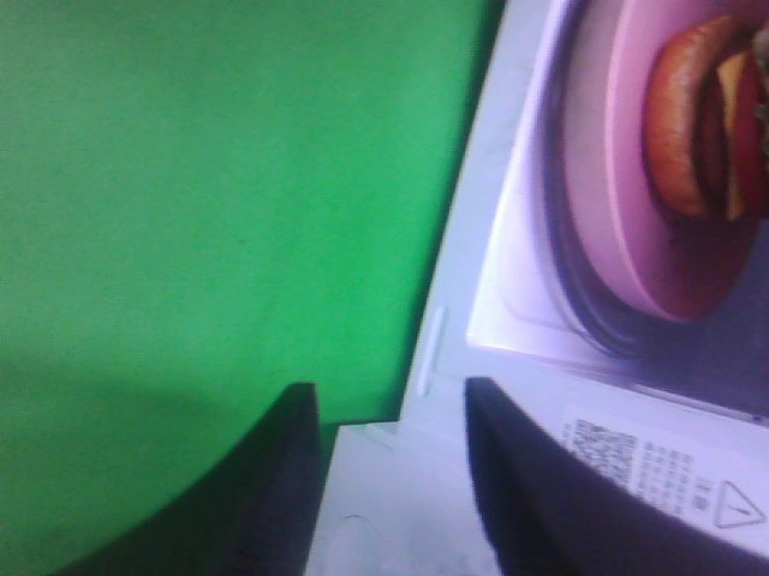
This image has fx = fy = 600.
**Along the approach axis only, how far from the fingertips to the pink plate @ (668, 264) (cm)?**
21.5 cm

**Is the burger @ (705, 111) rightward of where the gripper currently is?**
Yes

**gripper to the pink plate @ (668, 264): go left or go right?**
Right

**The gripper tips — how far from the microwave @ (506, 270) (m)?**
0.162 m

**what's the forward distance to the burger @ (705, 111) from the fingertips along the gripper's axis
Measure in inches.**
8.0 in

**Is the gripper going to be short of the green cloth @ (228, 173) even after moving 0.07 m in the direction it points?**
Yes

